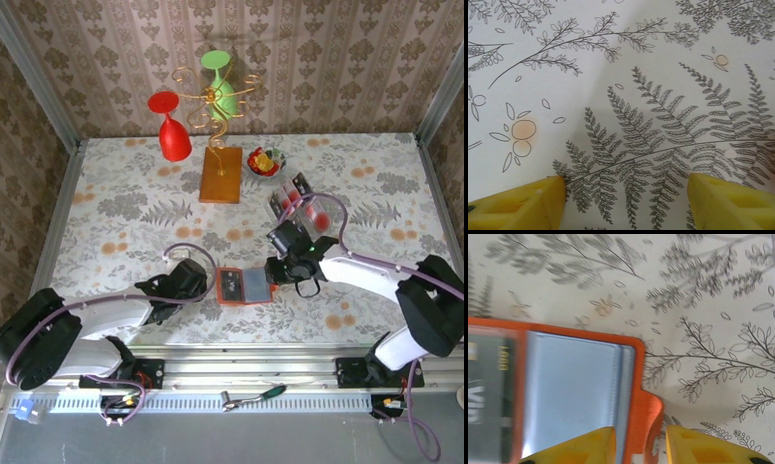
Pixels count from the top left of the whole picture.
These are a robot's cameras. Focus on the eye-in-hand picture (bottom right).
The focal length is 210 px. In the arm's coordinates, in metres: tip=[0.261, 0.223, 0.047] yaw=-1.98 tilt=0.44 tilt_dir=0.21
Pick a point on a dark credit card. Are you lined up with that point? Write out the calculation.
Dark credit card: pixel (484, 405)
Going straight down, the gripper lands at: (655, 411)
Error right in the image ≈ -0.108 m
Error up in the image ≈ 0.002 m
Image right, in the arm's axes = (cos(yaw), sin(yaw)) = (cos(-1.98), sin(-1.98)) = (-0.398, -0.917)
Image up, in the arm's axes = (-sin(yaw), cos(yaw)) = (0.917, -0.398)
Move = error right · image right + error up · image up = -0.108 · (-0.398, -0.917) + 0.002 · (0.917, -0.398) = (0.045, 0.098) m
Target = tip + move = (0.261, 0.223) + (0.045, 0.098) = (0.306, 0.321) m
Length of the move = √(0.045² + 0.098²) = 0.108 m
Lined up (within 0.02 m)? 0.108 ≥ 0.02, so no
